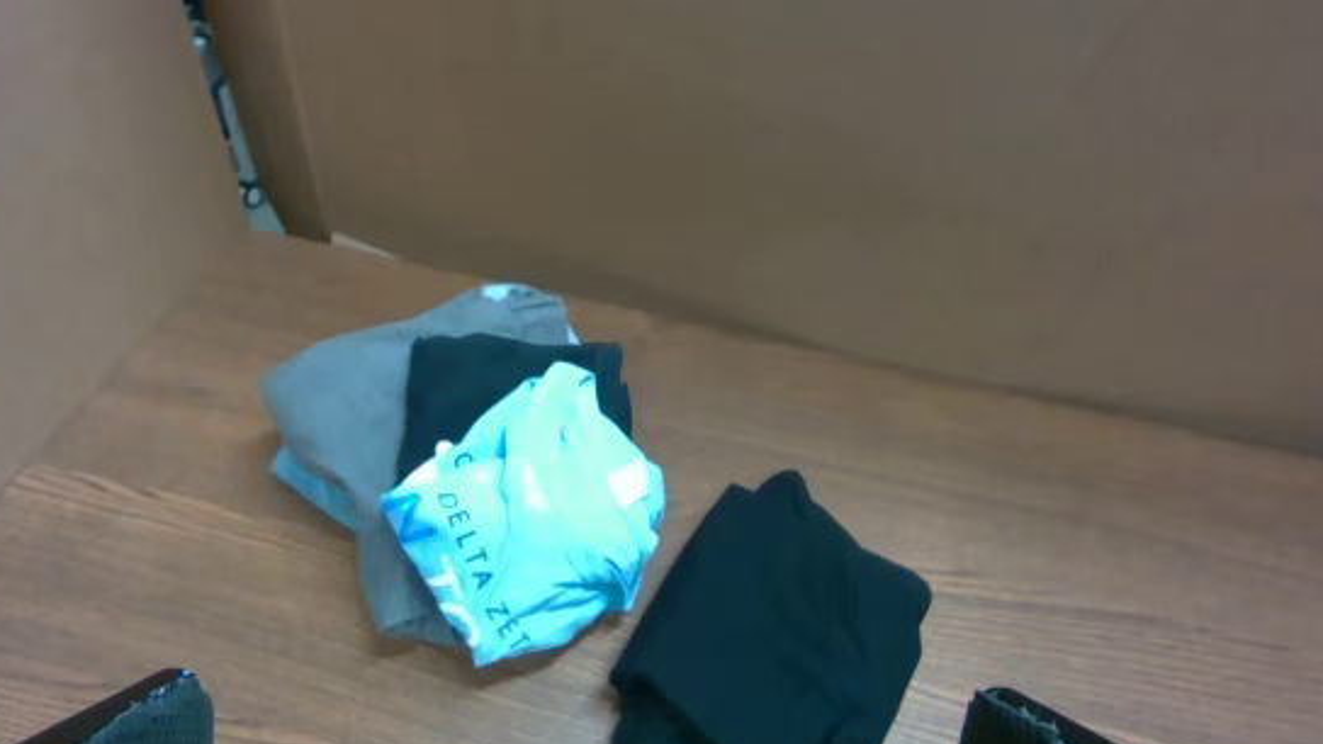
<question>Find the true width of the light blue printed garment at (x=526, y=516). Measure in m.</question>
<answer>0.188 metres.</answer>
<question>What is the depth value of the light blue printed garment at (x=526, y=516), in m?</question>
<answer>0.546 metres.</answer>
